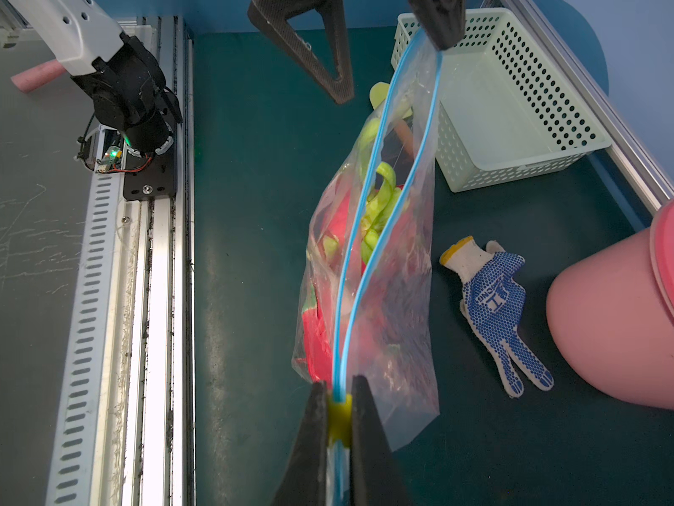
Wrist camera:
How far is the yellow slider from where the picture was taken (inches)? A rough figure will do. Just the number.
3

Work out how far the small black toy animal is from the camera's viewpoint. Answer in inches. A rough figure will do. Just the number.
Small black toy animal not found.

